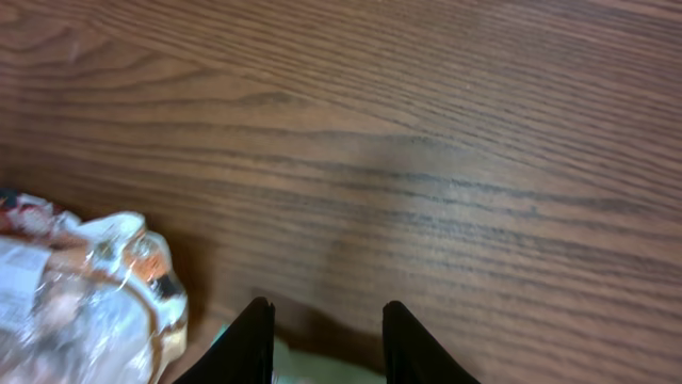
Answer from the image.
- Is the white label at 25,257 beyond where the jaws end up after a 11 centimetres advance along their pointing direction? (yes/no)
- No
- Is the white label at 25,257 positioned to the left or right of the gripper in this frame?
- Left
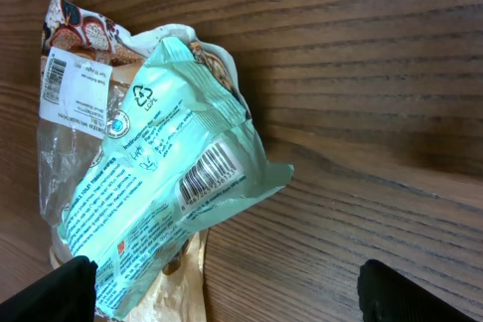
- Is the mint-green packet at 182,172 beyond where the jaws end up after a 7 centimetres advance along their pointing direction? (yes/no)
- No
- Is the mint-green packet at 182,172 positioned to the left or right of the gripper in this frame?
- Left
